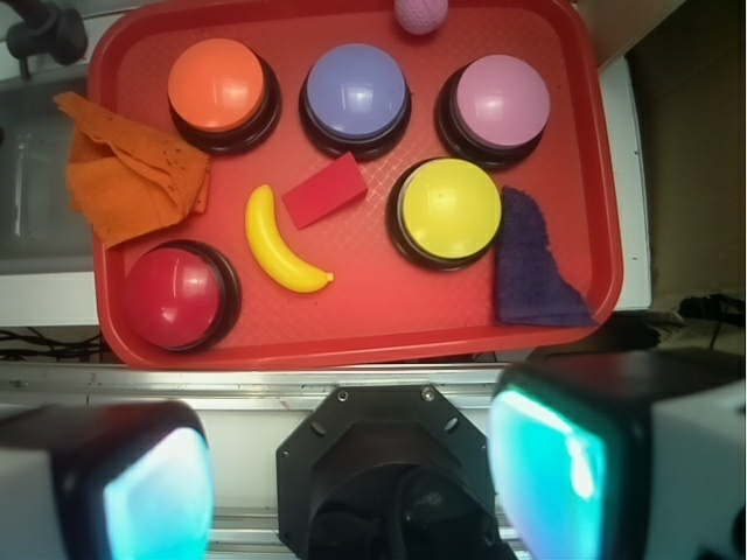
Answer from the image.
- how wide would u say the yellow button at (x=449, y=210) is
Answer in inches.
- About 3.0 inches
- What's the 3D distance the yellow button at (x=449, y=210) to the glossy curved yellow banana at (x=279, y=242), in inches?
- About 5.0 inches
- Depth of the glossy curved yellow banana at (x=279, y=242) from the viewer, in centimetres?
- About 28.8 centimetres
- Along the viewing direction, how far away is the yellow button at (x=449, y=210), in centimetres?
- About 27.9 centimetres
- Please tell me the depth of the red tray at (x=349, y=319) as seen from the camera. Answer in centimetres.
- About 30.8 centimetres
